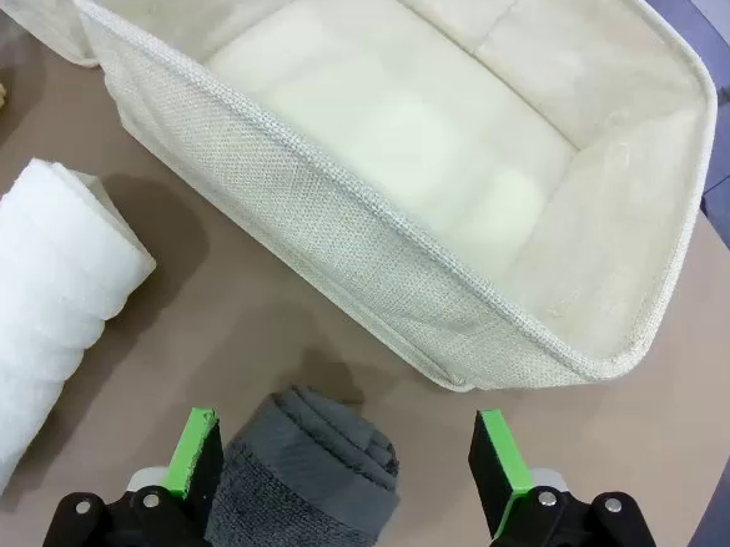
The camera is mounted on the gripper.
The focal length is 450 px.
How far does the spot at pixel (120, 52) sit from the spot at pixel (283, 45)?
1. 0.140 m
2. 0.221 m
1
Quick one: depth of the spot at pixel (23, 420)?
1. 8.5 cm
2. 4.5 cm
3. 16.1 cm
3
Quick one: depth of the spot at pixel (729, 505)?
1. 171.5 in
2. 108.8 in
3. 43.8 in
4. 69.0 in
3
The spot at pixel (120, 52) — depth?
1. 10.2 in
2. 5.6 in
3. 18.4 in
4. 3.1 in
2
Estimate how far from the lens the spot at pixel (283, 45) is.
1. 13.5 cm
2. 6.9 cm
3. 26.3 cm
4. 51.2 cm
3
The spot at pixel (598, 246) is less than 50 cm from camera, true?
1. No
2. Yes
2
